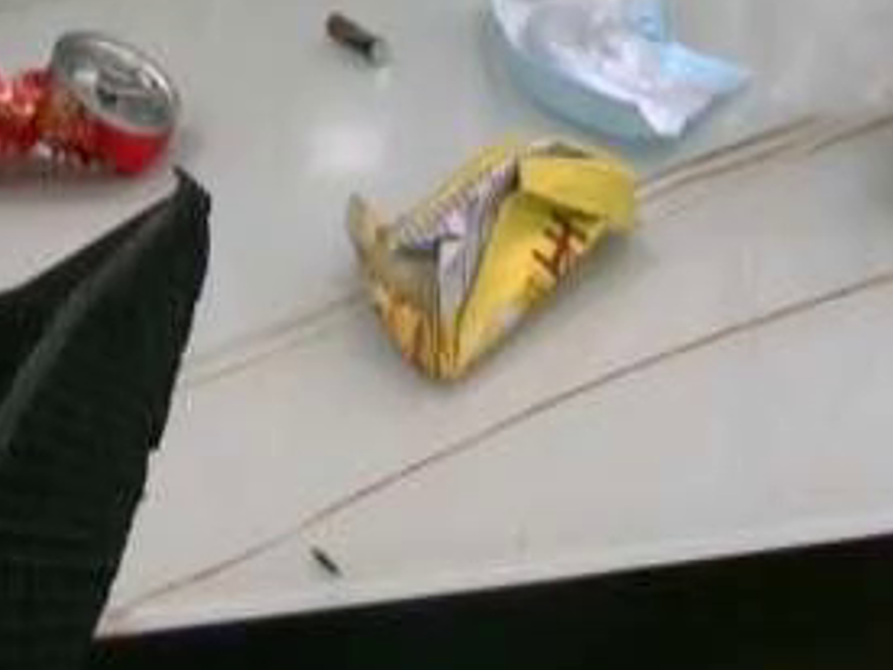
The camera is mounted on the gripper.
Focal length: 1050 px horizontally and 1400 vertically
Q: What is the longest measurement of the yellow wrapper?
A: Roughly 3.8 inches.
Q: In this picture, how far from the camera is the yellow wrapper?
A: 13.5 inches or so.
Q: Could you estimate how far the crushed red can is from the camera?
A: Estimated at 17.8 inches.
